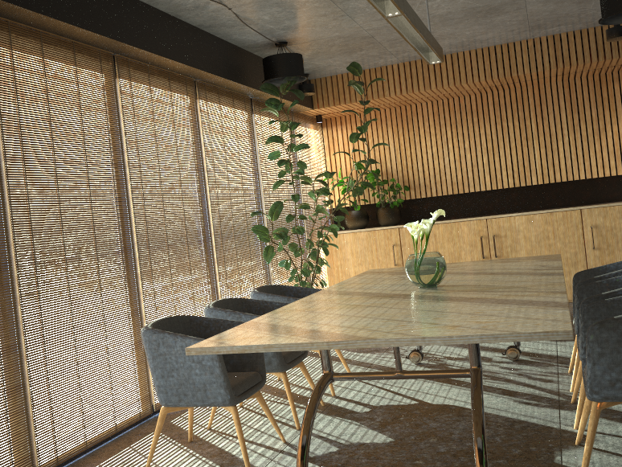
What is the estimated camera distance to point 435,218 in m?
5.10

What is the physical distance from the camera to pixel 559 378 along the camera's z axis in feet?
19.2

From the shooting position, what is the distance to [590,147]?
10.2 meters

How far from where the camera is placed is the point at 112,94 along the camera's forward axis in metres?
5.83

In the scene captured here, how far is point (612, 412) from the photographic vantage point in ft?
15.9

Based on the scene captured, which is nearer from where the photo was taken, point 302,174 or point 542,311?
point 542,311

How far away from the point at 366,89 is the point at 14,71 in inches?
237

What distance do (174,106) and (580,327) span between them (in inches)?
164

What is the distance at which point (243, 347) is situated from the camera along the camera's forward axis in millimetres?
3469

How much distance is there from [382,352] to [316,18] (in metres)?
3.55

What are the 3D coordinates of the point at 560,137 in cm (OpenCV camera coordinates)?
(354, -137, 1027)

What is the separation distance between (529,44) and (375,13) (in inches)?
118

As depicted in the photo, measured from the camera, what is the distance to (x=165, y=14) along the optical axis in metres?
6.31

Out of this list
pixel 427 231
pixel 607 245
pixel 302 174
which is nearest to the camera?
pixel 427 231

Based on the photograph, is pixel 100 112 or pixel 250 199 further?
pixel 250 199

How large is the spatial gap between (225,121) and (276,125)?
1.63m

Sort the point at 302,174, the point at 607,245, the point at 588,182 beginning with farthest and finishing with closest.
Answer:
the point at 588,182
the point at 607,245
the point at 302,174

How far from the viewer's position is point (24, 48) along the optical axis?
15.9ft

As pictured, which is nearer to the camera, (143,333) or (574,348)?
(143,333)

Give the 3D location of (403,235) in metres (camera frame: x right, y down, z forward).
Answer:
(1.33, 0.02, 10.44)

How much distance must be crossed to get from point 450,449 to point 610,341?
1299 mm

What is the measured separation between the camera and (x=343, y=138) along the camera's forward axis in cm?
1126

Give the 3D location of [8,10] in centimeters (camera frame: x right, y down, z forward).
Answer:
(-197, -145, 453)
